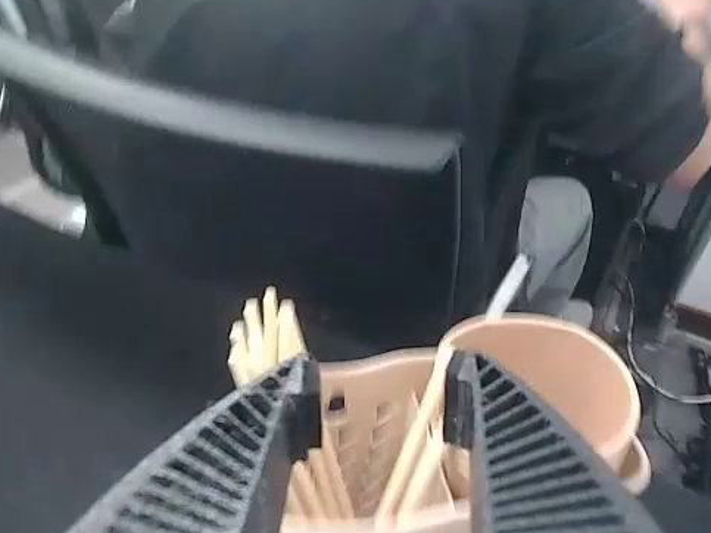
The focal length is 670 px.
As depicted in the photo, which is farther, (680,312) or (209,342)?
(680,312)

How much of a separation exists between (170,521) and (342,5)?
1.352ft

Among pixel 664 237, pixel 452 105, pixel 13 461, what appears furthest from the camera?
pixel 664 237

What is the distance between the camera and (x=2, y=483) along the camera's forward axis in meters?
0.38

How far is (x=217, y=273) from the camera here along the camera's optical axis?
54.8 centimetres

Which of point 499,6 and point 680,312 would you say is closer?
point 499,6

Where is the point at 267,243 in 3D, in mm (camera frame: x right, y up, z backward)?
(-68, 18, -518)

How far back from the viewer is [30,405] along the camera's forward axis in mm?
425

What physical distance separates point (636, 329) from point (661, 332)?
0.06m

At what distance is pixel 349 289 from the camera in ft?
1.77

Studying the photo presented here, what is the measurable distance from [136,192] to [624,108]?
0.38 m

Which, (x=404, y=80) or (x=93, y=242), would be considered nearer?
(x=404, y=80)

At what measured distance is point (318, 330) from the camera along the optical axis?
0.50 metres

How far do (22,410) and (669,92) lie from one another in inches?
19.57

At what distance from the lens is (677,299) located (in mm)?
1629

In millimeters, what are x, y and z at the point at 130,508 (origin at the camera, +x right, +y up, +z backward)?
(-29, -32, -89)

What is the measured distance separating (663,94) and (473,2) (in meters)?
0.17

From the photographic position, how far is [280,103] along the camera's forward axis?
47.8 centimetres

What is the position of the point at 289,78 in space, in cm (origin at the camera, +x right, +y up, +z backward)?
(-4.6, 13.2, -46.7)

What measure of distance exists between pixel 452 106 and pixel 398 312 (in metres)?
0.18

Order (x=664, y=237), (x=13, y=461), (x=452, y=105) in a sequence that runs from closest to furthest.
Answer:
1. (x=13, y=461)
2. (x=452, y=105)
3. (x=664, y=237)

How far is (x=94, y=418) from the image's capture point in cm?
42.1

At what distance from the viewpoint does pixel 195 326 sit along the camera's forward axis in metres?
0.49
